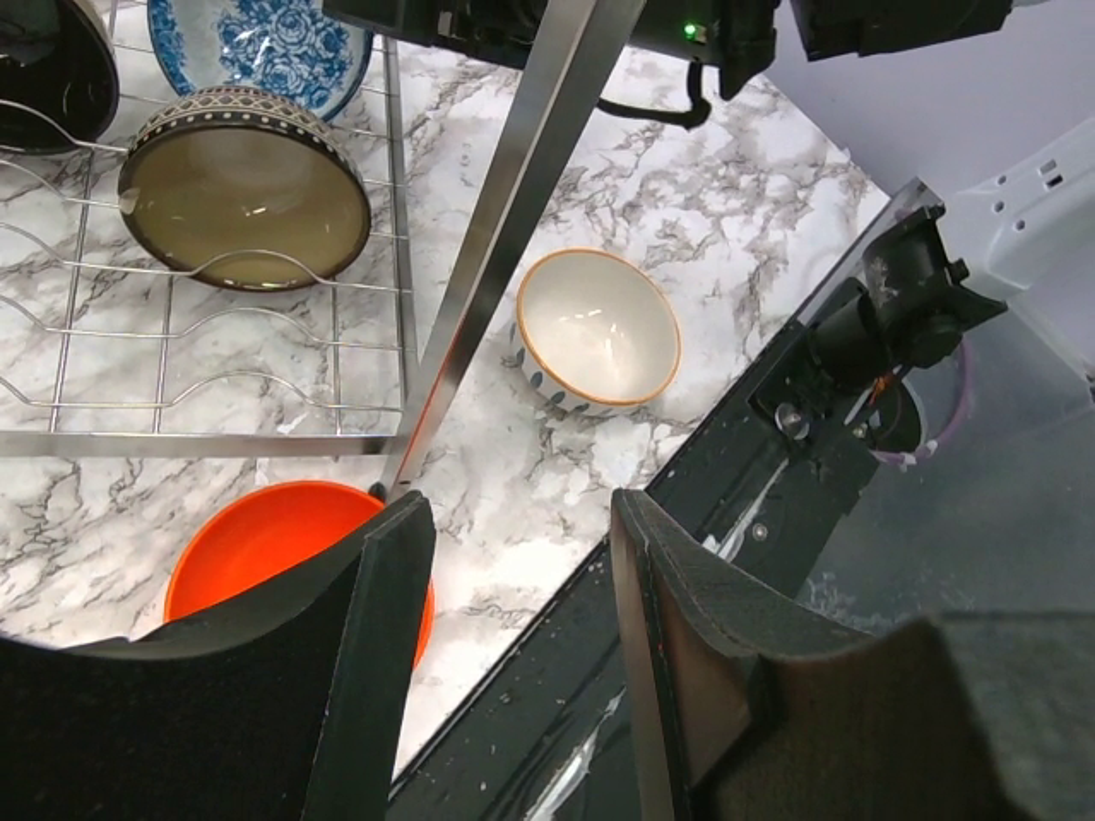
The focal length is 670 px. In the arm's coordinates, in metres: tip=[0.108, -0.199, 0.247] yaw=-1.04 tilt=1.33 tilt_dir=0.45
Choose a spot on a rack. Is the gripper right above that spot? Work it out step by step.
Rack: at (127, 358)
Going straight down, the gripper lands at: (382, 638)
Gap right in the image: about -0.152 m
Gap up in the image: about 0.139 m
Image right, in the arm's axes = (cos(yaw), sin(yaw)) = (cos(-1.04), sin(-1.04)) = (0.506, -0.862)
Image up, in the arm's axes = (-sin(yaw), cos(yaw)) = (0.862, 0.506)
Move = gap right * image right + gap up * image up = -0.152 * (0.506, -0.862) + 0.139 * (0.862, 0.506) = (0.043, 0.201) m
New position = tip + move = (0.108, -0.199) + (0.043, 0.201) = (0.151, 0.002) m
Distance to move = sqrt(0.043^2 + 0.201^2) = 0.206 m
Lined up (within 0.02 m)? 0.206 >= 0.02, so no
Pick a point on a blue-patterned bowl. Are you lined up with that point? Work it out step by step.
Blue-patterned bowl: at (279, 47)
Going straight down, the gripper lands at: (382, 638)
Gap right in the image: about -0.105 m
Gap up in the image: about 0.327 m
Image right, in the arm's axes = (cos(yaw), sin(yaw)) = (cos(-1.04), sin(-1.04)) = (0.506, -0.862)
Image up, in the arm's axes = (-sin(yaw), cos(yaw)) = (0.862, 0.506)
Move = gap right * image right + gap up * image up = -0.105 * (0.506, -0.862) + 0.327 * (0.862, 0.506) = (0.229, 0.256) m
New position = tip + move = (0.108, -0.199) + (0.229, 0.256) = (0.337, 0.057) m
Distance to move = sqrt(0.229^2 + 0.256^2) = 0.343 m
Lined up (within 0.02 m)? 0.343 >= 0.02, so no
